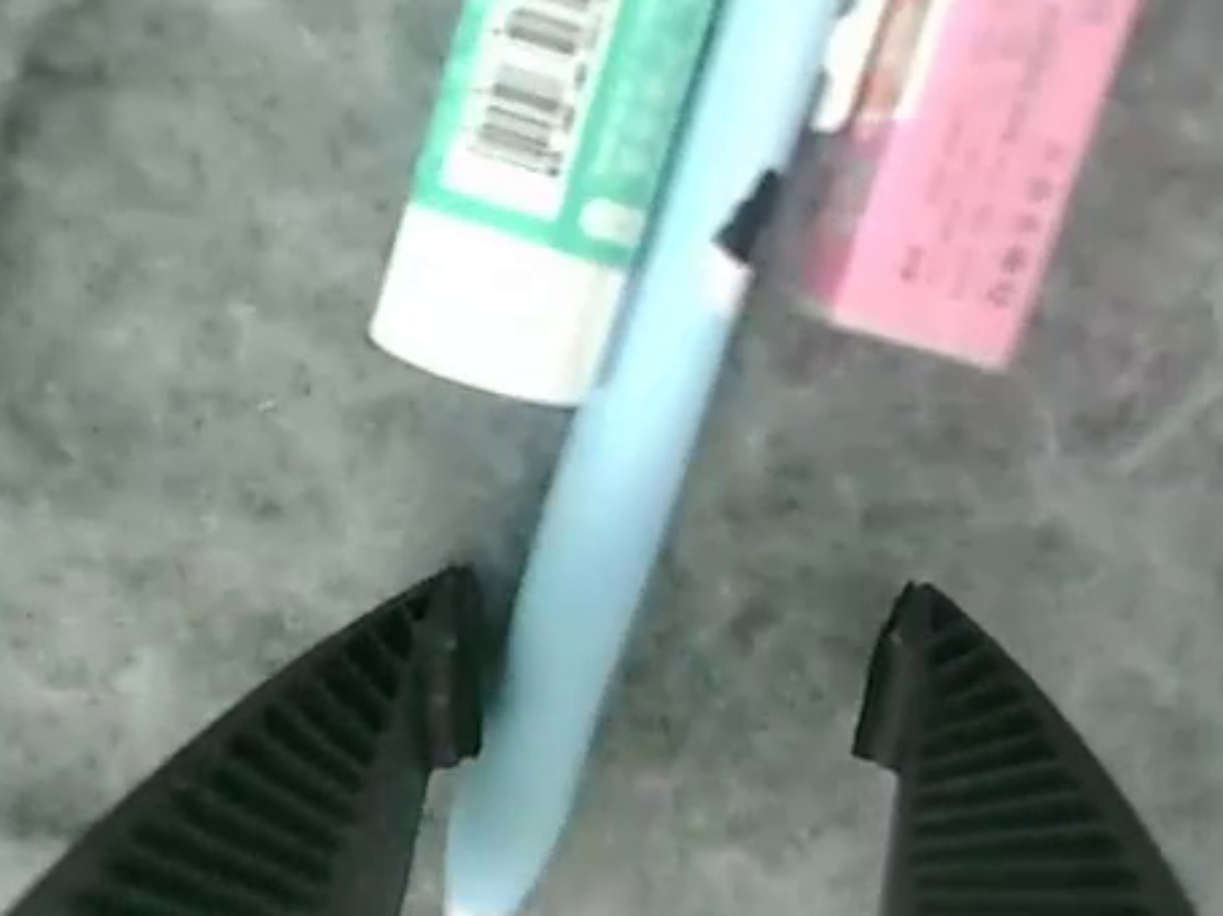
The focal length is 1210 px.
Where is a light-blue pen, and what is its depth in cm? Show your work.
Position in the image: (626, 394)
Edges: (616, 337), (718, 372)
Span in the image = sqrt((718 - 616)^2 + (372 - 337)^2) = 108 px
Real span ≈ 1.0 cm
Distance = focal length * real span / span in the image = 1210 * 1.0 / 108 = 11.2 cm
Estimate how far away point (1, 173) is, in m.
0.11
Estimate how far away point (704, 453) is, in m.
0.12
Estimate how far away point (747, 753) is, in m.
0.13
